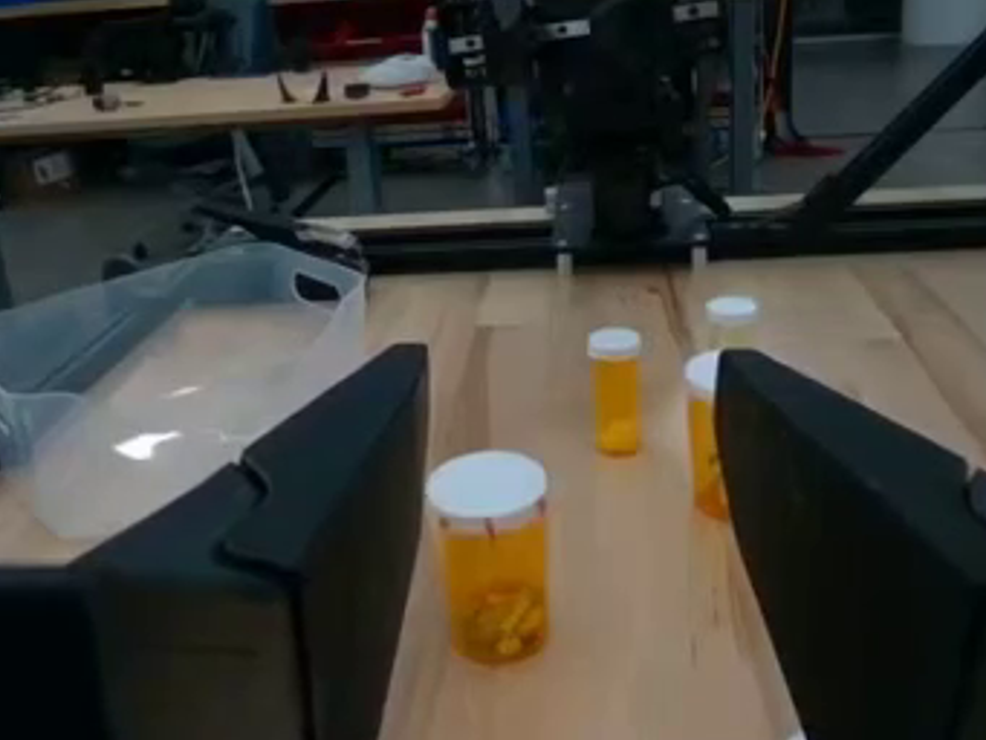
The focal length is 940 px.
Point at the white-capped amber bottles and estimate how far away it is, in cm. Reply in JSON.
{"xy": [493, 556], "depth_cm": 34.3}
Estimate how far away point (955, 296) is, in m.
0.669
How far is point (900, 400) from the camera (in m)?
0.528
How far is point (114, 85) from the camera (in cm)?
252.8
